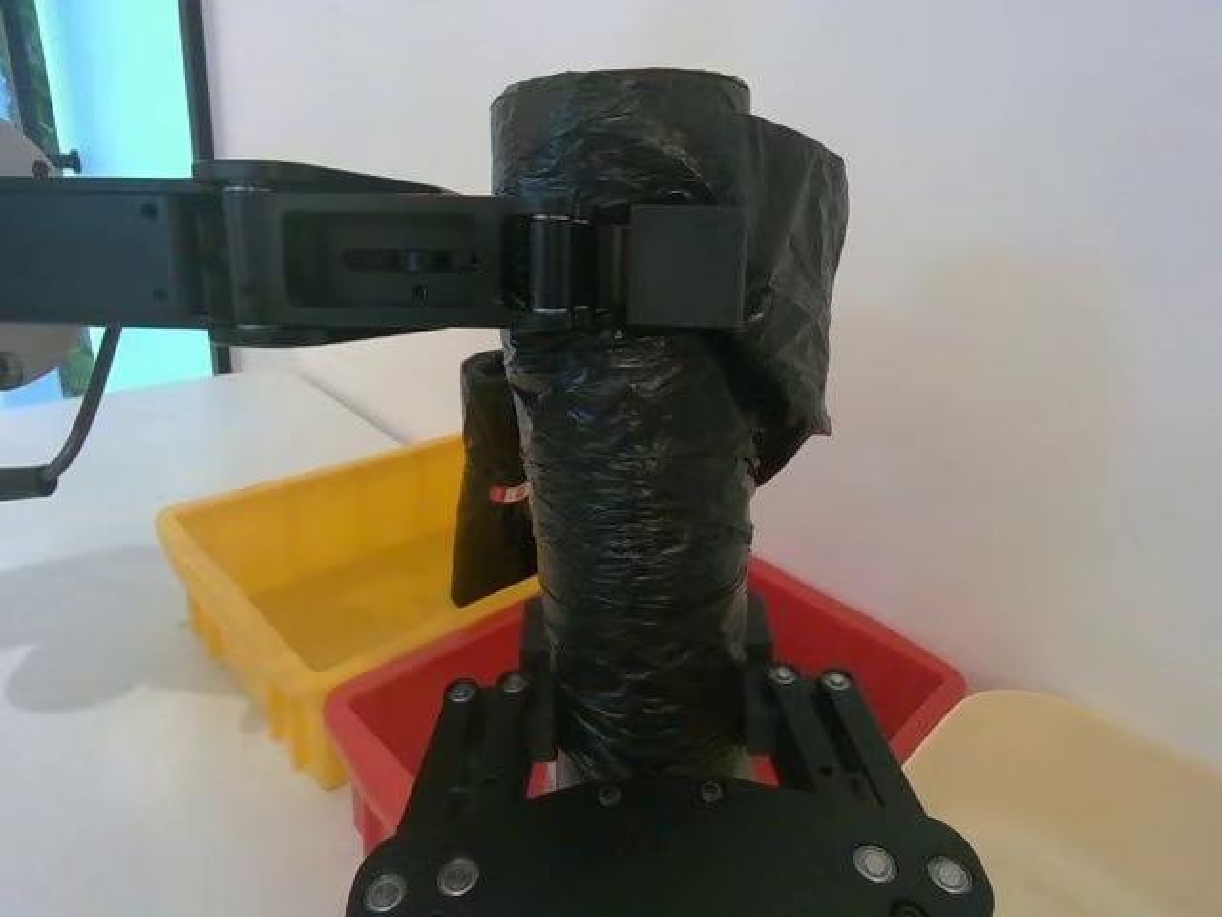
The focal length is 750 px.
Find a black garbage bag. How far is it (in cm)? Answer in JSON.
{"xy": [652, 430], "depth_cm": 12.6}
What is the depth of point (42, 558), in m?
0.460
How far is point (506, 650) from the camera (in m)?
0.356
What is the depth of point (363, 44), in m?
0.586
